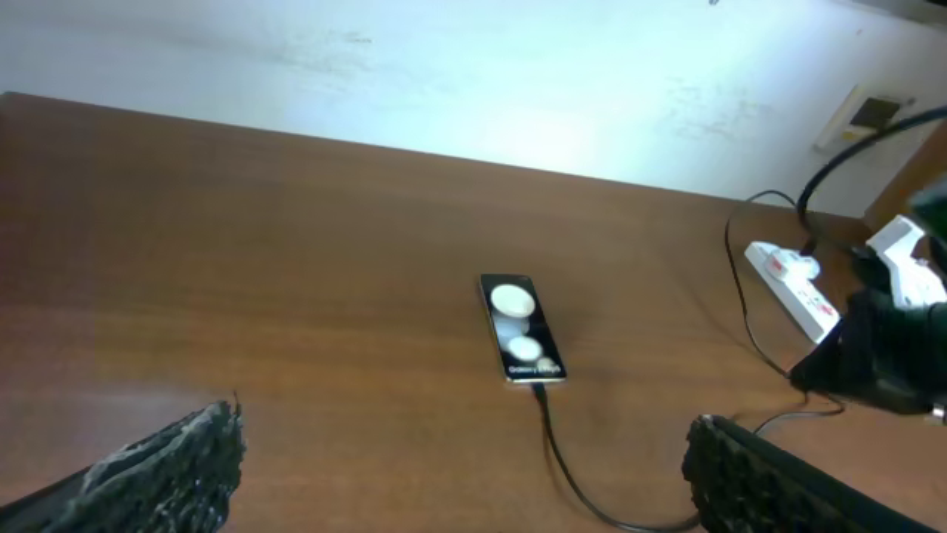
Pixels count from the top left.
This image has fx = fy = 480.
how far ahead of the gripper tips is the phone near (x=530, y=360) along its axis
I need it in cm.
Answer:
About 36.2 cm.
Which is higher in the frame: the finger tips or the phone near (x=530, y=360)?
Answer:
The phone near (x=530, y=360).
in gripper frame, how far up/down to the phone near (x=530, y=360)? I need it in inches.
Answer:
10.0 in down.
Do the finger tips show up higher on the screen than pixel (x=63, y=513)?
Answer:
Yes.
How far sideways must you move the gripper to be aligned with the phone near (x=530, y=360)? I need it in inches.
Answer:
2.4 in right.
